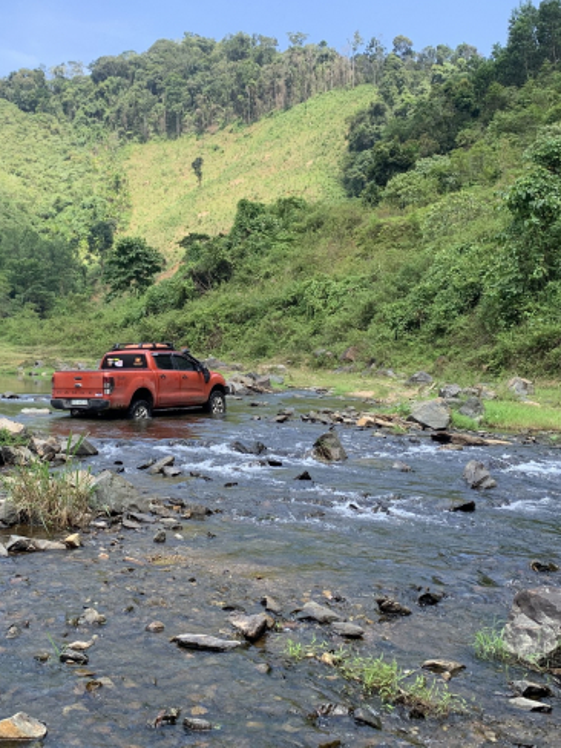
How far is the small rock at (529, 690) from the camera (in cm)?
400.0
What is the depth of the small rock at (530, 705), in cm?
385.6
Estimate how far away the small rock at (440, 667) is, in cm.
429.7
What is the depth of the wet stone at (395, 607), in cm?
523.4
